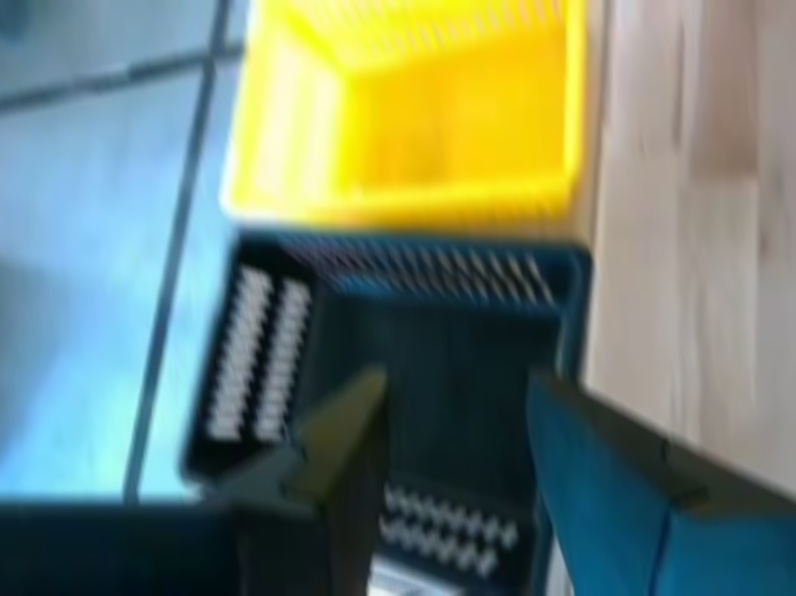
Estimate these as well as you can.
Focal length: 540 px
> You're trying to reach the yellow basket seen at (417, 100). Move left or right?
Left
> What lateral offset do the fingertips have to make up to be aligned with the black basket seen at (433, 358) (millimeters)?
5 mm left
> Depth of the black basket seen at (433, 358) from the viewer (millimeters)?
Around 235 mm
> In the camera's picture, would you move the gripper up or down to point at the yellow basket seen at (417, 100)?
Up
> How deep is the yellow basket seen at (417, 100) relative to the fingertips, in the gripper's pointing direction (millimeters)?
Around 253 mm
